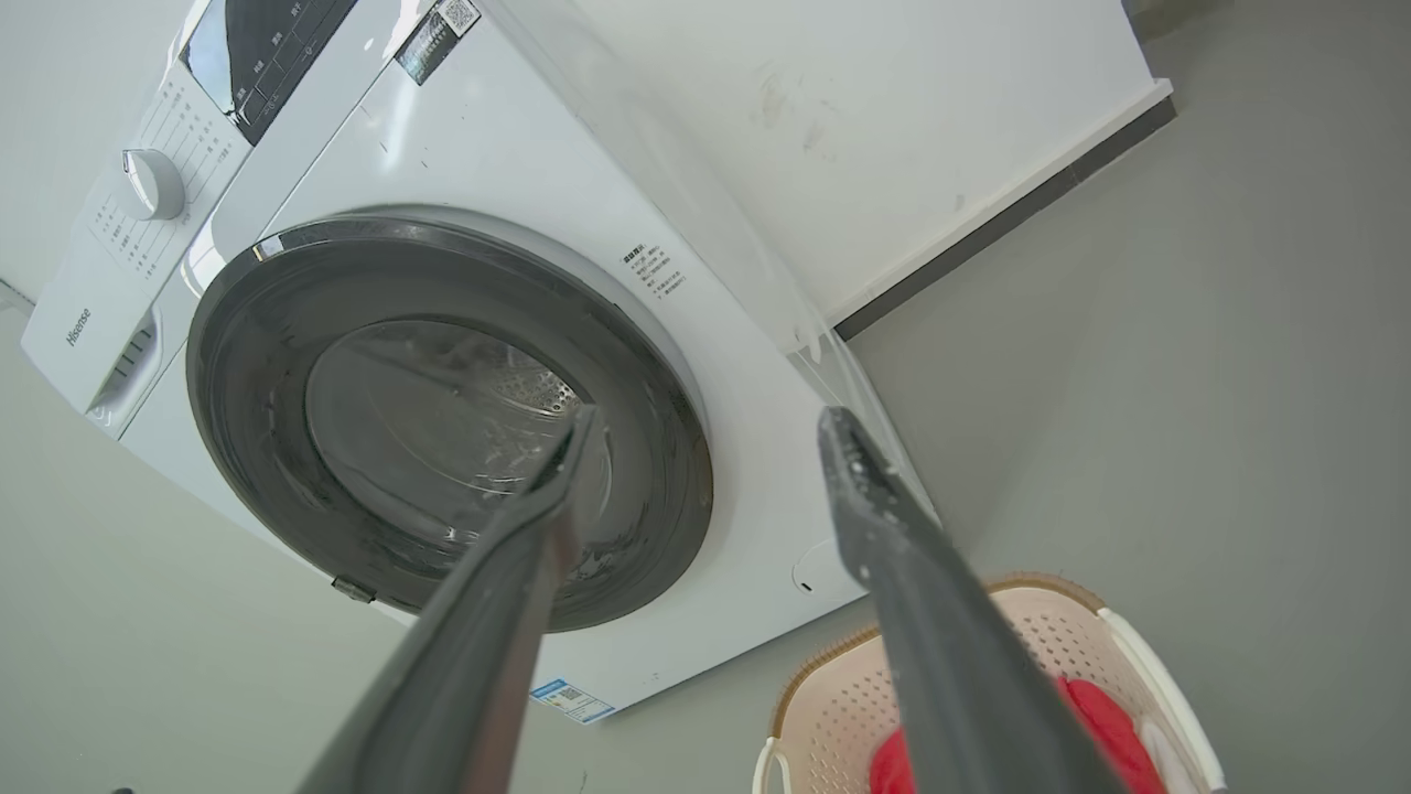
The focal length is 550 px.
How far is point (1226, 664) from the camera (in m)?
0.420
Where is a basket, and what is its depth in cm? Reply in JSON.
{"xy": [835, 715], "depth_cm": 53.1}
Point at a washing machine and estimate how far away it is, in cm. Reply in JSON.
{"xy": [379, 271], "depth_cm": 42.0}
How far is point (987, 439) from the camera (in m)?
0.747
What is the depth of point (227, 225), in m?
0.457
